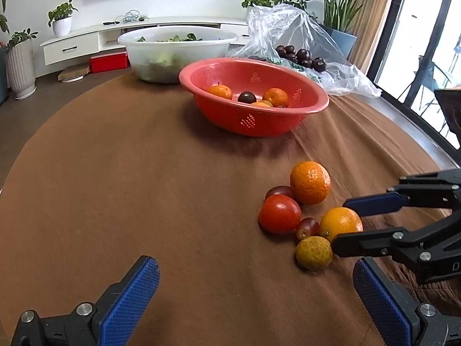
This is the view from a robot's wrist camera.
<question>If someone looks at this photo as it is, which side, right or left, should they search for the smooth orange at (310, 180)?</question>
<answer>right</answer>
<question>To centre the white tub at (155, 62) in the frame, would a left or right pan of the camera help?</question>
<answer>left</answer>
